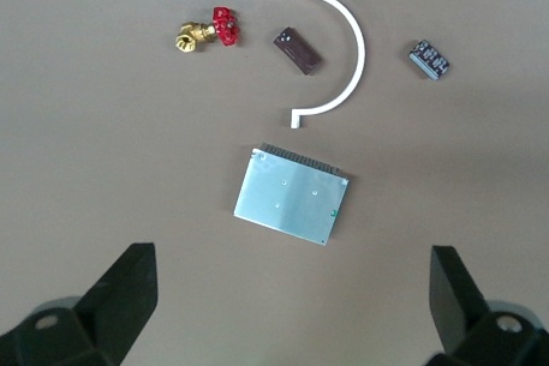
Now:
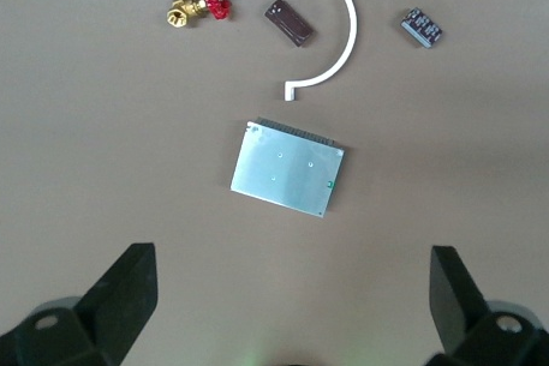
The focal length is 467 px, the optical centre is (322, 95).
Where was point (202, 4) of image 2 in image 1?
[211, 30]
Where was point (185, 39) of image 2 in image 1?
[193, 63]
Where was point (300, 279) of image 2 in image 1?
[300, 305]
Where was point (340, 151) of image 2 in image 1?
[345, 180]
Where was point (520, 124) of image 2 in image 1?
[524, 157]
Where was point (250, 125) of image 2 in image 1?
[255, 152]
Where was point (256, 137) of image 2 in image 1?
[261, 164]
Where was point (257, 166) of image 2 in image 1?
[261, 193]
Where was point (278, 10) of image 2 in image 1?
[287, 38]
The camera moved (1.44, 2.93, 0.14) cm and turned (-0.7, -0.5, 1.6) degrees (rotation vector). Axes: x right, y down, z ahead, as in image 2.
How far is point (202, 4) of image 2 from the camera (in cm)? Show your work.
In image 1: (211, 30)
Lens distortion: small
Without the rotation = (211, 30) rotated by (0.7, 0.5, -1.6) degrees = (213, 27)
Parallax in y = 27 − 4 = 23 px
Pixels from centre = 27 − 95 = -68 px
Depth = (focal length × move down − pixels from centre × move ahead) ÷ parallax = (467 × 2.93 − (-68) × 0.14) ÷ 23 = (1368.31 − (-9.52)) ÷ 23 = 1377.83 ÷ 23 = 59.9 cm
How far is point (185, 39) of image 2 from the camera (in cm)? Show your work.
In image 1: (193, 63)
Lens distortion: small
Without the rotation = (193, 63) rotated by (0.7, 0.5, -1.6) degrees = (196, 61)
Parallax in y = 61 − 39 = 22 px
Pixels from centre = 61 − 95 = -34 px
Depth = (focal length × move down − pixels from centre × move ahead) ÷ parallax = (467 × 2.93 − (-34) × 0.14) ÷ 22 = (1368.31 − (-4.76)) ÷ 22 = 1373.07 ÷ 22 = 62.4 cm
